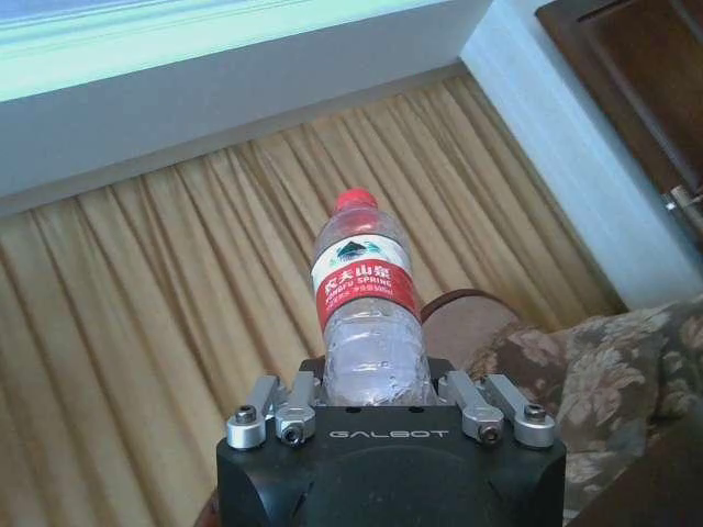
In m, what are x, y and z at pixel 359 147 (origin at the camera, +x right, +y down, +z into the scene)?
(0.040, -0.744, 2.660)

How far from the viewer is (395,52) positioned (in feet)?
7.274

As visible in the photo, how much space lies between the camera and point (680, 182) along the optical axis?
1.863m

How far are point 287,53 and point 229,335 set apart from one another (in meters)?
1.302

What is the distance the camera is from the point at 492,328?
5.785 ft

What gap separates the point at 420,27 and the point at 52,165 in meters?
1.767

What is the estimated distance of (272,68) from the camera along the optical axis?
73.09 inches

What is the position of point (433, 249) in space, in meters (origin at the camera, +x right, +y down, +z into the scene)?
(0.472, -0.112, 2.559)

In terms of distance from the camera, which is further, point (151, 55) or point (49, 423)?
point (49, 423)

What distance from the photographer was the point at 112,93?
1.542 meters

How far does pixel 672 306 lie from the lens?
4.127ft

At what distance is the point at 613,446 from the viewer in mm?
1135

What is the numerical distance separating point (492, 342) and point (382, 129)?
168.2 cm

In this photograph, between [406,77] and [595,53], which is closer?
[595,53]

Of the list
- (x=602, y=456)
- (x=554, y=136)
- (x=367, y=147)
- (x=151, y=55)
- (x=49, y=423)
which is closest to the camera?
(x=602, y=456)

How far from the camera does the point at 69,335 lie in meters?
1.909

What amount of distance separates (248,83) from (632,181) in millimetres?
1786

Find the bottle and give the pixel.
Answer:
(368, 302)
